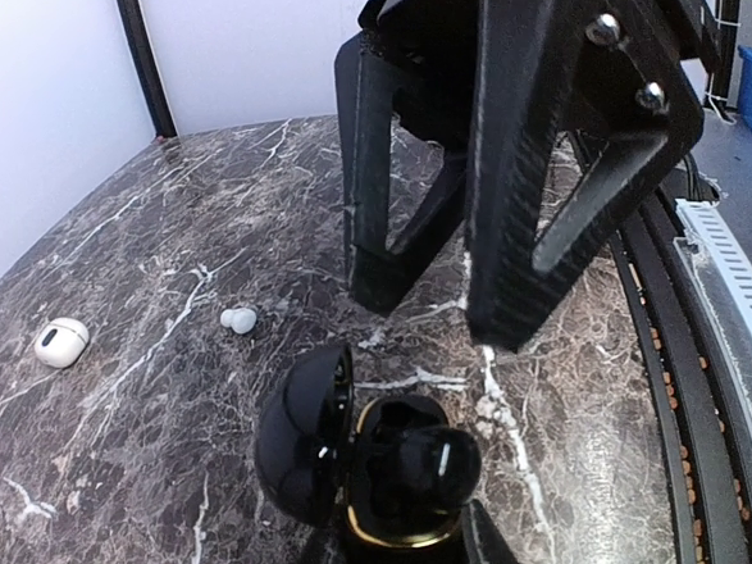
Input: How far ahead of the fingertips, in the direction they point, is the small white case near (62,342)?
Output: 6.9 inches
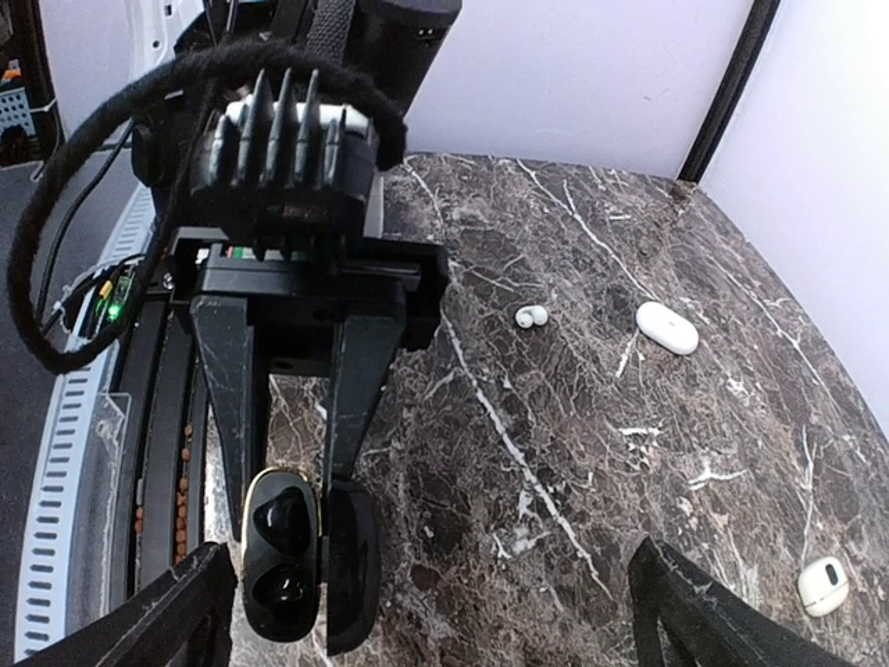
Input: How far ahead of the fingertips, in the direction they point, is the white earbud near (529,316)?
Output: 12.0 inches
